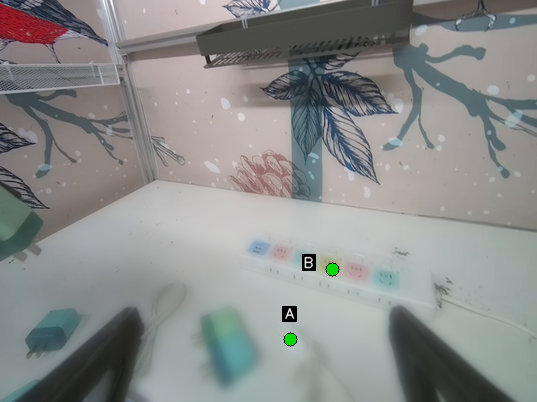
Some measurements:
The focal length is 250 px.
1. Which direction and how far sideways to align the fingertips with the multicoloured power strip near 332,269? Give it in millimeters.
Right by 112 millimeters.
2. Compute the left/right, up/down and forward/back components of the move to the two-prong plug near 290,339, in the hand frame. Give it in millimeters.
Right by 35 millimeters / down by 218 millimeters / forward by 127 millimeters.
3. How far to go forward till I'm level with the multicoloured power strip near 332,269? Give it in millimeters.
About 228 millimeters.
